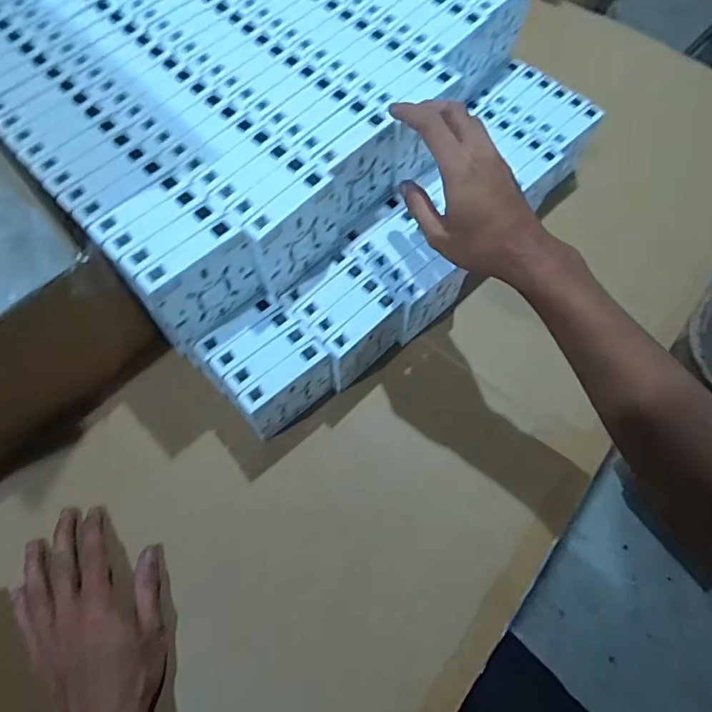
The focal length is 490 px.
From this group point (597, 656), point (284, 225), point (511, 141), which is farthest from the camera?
point (597, 656)

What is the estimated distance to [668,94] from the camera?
0.746 meters

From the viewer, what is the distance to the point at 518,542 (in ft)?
1.430

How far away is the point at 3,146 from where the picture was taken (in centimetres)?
40.3

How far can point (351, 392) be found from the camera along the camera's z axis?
0.509 meters

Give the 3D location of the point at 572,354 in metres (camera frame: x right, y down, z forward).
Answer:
(0.161, -0.001, 0.364)

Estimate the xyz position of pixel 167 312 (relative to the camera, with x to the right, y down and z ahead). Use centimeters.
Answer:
(-14.7, -3.4, 38.3)

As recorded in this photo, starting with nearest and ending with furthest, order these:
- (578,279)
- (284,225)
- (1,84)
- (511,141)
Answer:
(578,279), (284,225), (1,84), (511,141)

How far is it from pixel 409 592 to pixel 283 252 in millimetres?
325

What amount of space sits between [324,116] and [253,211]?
12.0cm

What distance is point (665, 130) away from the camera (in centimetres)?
77.3

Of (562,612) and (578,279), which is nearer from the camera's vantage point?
(578,279)

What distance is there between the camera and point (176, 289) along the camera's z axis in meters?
0.369

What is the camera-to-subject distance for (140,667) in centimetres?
37.1

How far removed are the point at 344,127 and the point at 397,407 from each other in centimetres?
26.6

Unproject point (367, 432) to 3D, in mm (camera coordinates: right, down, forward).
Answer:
(12, 77, 494)

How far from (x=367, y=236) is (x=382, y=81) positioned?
14.1 centimetres

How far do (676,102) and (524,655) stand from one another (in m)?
0.801

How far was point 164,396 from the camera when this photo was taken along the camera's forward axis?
48.4 cm

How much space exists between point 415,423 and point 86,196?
1.148ft

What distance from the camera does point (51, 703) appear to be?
14.12 inches

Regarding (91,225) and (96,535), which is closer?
(91,225)

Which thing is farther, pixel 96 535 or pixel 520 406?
pixel 520 406
